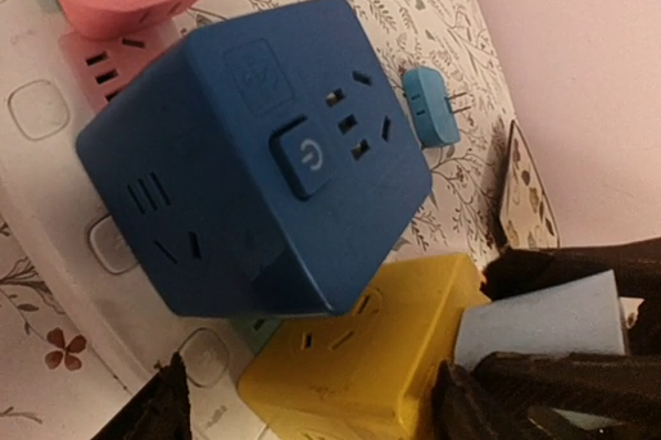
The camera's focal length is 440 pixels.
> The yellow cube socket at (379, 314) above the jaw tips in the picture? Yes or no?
yes
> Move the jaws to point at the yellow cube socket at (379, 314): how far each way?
right 1.9 cm, up 0.0 cm
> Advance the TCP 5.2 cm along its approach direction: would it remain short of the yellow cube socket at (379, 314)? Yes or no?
no
